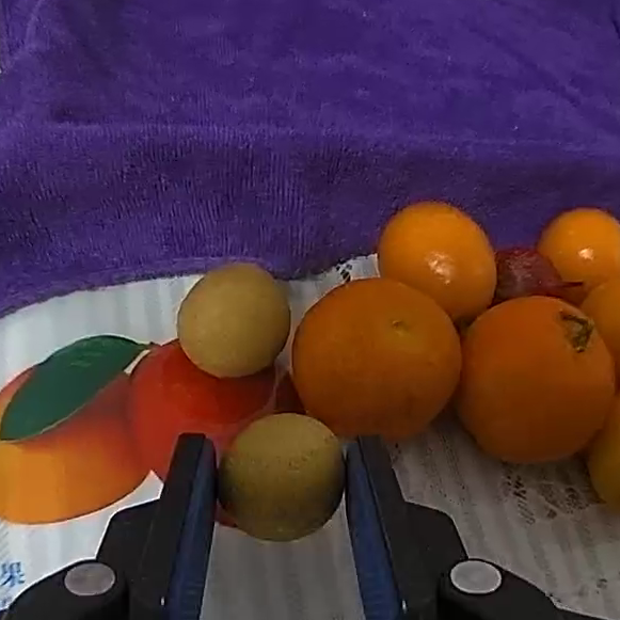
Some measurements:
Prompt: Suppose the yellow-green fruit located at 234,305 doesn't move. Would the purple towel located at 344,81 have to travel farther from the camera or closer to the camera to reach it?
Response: closer

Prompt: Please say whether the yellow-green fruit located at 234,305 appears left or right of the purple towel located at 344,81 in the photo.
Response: left

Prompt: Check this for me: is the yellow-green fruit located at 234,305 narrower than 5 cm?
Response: yes

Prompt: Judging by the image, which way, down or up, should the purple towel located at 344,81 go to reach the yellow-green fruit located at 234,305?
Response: down

